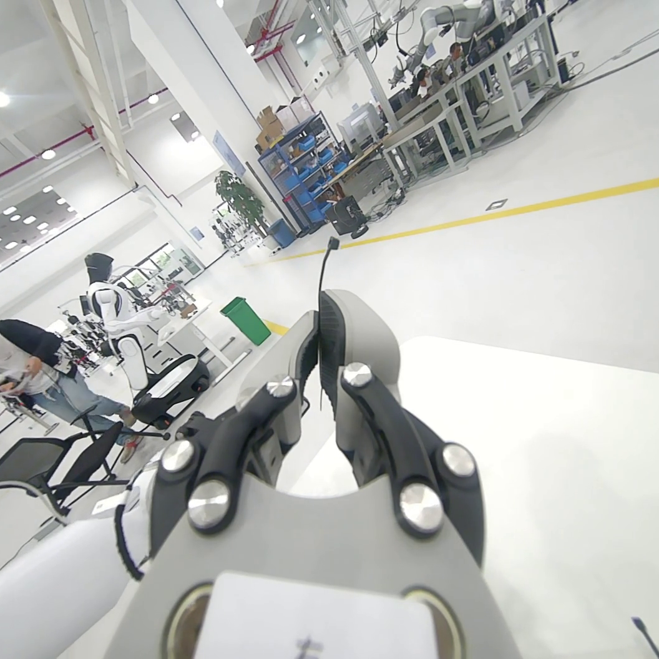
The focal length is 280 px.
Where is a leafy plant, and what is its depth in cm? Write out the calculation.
Position in the image: (231, 188)
Edge pixels: (217, 176), (262, 221)
Apparent size = sqrt((262 - 217)^2 + (221 - 176)^2) = 64 px
Actual size ≈ 120.6 cm
Distance from the camera = focal length * actual size / apparent size = 280 * 120.6 / 64 = 527.6 cm
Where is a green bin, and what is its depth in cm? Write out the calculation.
Position in the image: (239, 312)
Edge pixels: (229, 302), (265, 338)
Apparent size = sqrt((265 - 229)^2 + (338 - 302)^2) = 51 px
Actual size ≈ 48.2 cm
Distance from the camera = focal length * actual size / apparent size = 280 * 48.2 / 51 = 264.6 cm
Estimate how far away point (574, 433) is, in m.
0.30
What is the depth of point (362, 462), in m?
0.08
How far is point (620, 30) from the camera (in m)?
3.22
